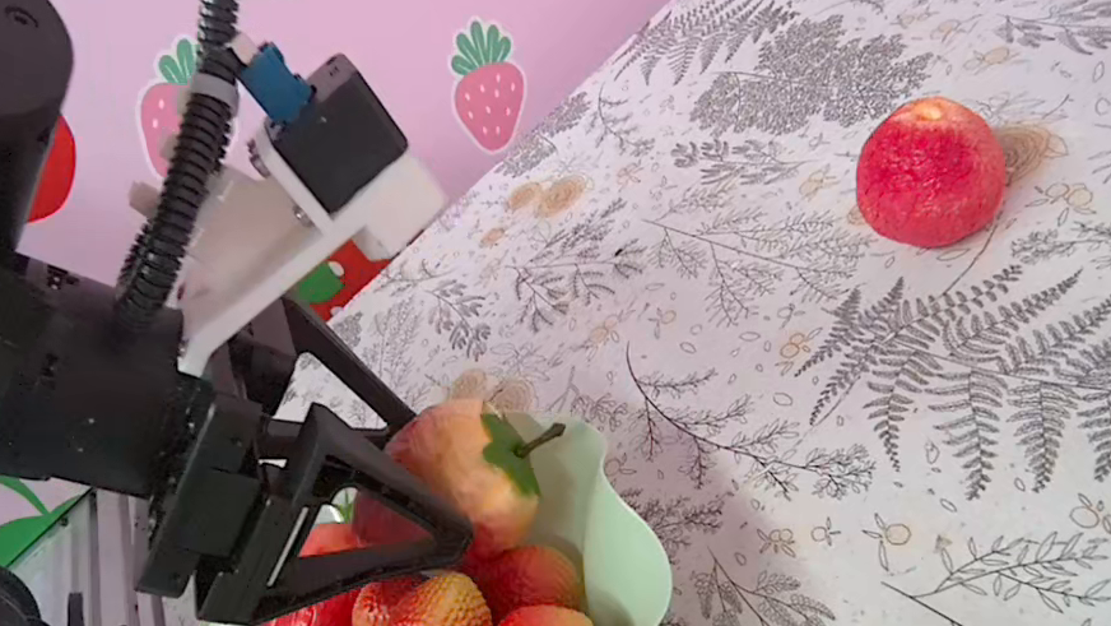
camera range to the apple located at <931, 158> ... 34.0 cm
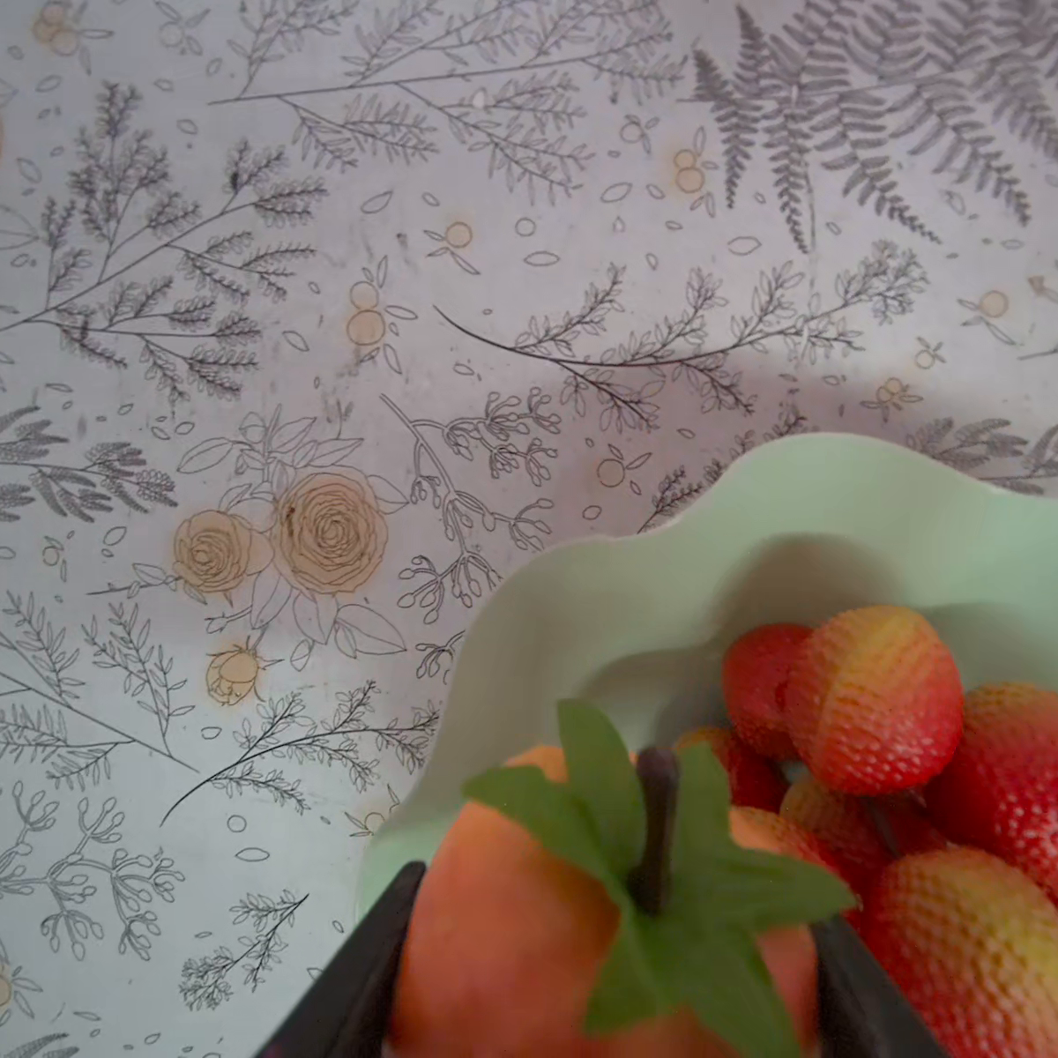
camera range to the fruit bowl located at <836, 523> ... 14.7 cm
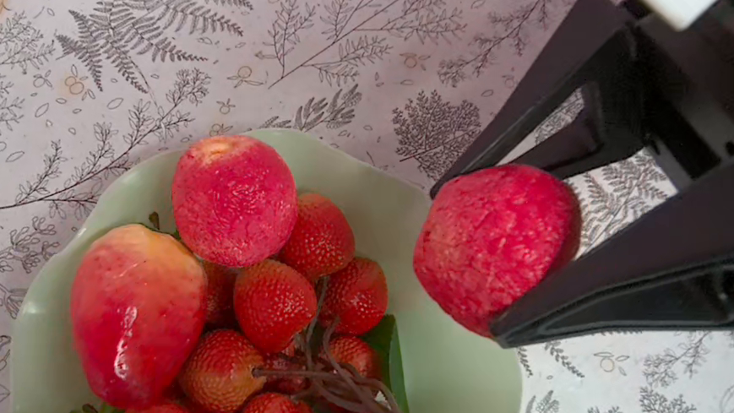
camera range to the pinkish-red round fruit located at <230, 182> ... 23.1 cm
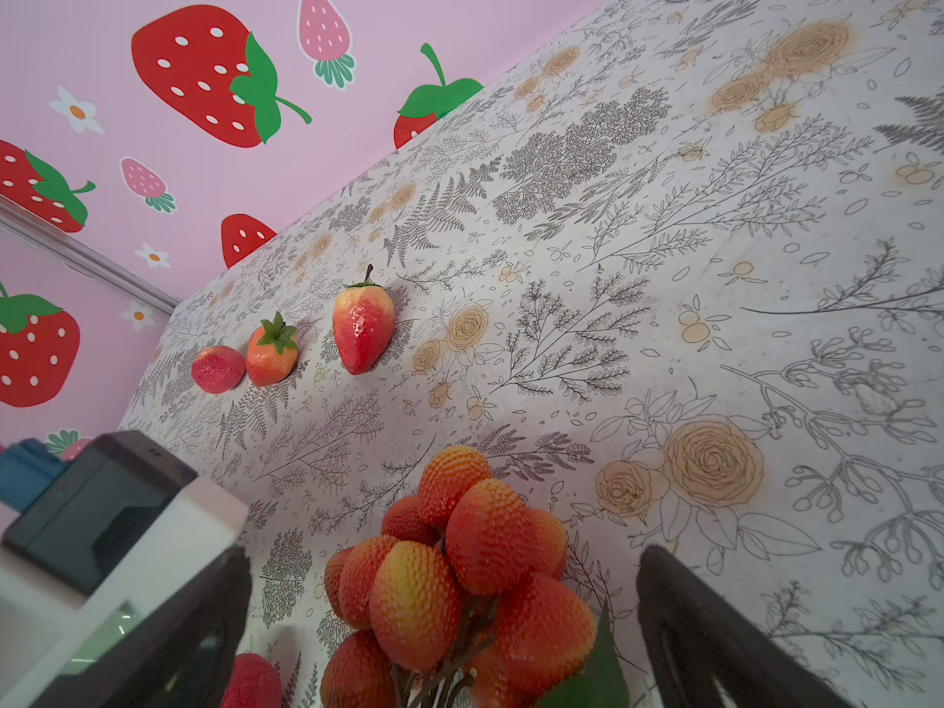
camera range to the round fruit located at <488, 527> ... 14.9 cm
